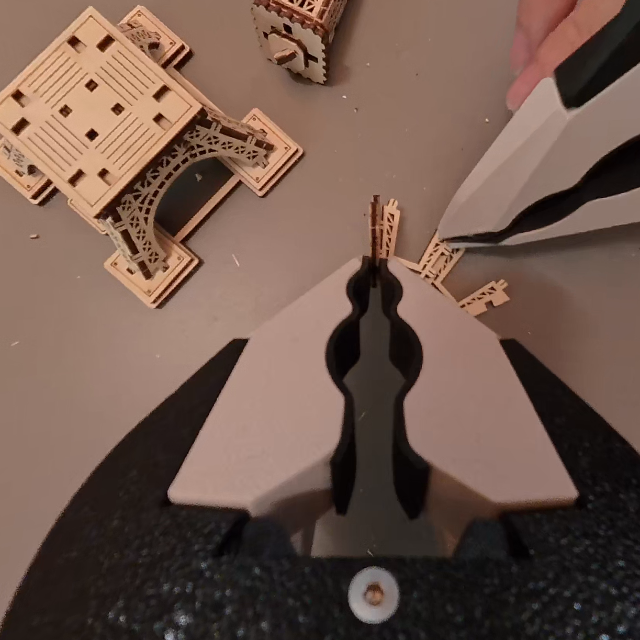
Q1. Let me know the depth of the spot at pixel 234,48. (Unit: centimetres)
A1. 17.0

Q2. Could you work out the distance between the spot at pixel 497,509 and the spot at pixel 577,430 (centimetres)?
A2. 2.3

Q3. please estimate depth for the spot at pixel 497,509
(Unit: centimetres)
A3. 6.1

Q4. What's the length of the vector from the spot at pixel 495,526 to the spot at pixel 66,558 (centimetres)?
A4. 5.9

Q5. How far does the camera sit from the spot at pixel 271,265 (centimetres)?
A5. 16.8

